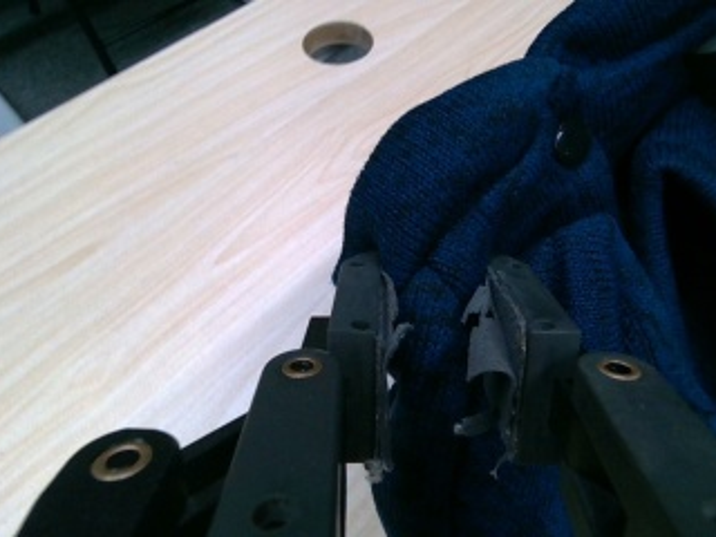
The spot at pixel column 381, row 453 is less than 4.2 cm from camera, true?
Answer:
No
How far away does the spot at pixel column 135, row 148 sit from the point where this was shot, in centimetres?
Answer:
30.6 cm
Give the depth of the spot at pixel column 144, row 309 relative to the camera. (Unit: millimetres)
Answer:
247 mm
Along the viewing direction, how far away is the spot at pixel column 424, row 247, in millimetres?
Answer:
93 mm
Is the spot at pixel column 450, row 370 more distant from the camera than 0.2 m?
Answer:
No
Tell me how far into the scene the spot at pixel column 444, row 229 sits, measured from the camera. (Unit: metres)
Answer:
0.093 m
